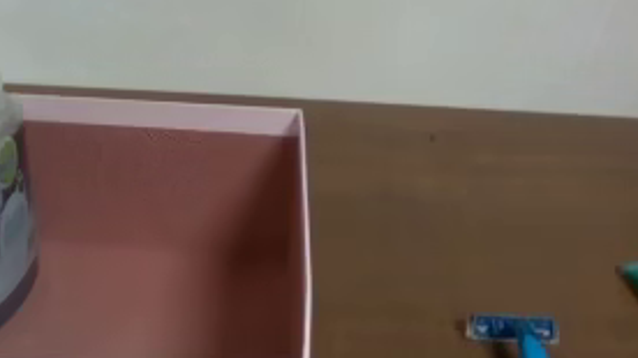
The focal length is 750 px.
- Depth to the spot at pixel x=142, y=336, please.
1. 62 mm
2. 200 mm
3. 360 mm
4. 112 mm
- 3.
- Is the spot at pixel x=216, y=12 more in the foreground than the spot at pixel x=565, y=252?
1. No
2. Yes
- 1.
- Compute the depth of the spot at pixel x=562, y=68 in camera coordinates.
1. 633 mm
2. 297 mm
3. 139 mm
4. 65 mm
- 1.
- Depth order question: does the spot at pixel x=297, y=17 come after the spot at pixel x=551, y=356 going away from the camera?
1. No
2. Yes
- 2.
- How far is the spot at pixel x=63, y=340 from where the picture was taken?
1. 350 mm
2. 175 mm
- 1.
